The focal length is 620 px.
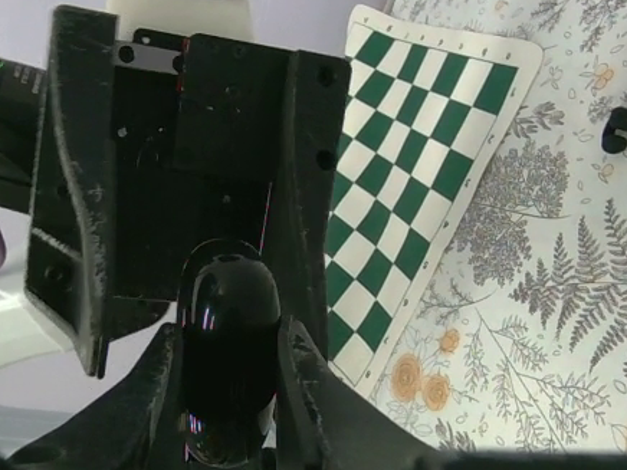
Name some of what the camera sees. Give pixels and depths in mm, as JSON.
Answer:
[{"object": "charging case", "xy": [230, 311], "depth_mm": 135}]

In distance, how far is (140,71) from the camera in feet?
0.707

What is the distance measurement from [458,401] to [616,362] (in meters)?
0.124

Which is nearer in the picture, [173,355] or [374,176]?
[173,355]

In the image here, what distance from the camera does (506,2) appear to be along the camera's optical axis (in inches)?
21.04

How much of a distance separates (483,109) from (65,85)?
0.391m

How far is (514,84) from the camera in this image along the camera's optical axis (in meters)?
0.494

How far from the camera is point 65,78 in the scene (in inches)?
7.53

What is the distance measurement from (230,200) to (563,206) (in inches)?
10.39

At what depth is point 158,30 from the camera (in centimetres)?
22.6

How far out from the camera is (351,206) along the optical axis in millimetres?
649

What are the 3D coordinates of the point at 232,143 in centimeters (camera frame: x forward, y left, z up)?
(22.9, 3.1, 3.4)

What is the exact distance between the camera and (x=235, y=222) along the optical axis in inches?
9.32

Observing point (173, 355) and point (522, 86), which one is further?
point (522, 86)

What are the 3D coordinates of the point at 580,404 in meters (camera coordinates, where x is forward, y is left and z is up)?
(0.366, -0.148, -0.096)

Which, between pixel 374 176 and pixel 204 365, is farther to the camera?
pixel 374 176

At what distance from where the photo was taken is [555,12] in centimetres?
47.8

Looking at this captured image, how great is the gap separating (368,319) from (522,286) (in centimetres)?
17.8
